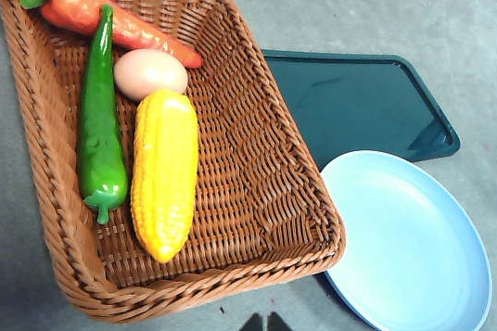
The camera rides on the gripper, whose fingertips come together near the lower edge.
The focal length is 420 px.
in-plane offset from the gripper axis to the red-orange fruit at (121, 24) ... left: 12.0 centimeters and up: 10.2 centimeters
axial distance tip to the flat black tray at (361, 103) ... 43.2 centimeters
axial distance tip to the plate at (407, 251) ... 28.4 centimeters
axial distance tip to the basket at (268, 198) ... 23.6 centimeters
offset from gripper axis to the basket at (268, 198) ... right: 0.1 centimeters and down: 3.4 centimeters
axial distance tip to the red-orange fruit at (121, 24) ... 27.8 centimeters
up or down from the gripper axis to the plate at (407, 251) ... down
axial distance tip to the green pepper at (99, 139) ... 19.7 centimeters
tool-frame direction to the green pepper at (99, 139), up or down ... up
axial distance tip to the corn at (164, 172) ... 17.9 centimeters
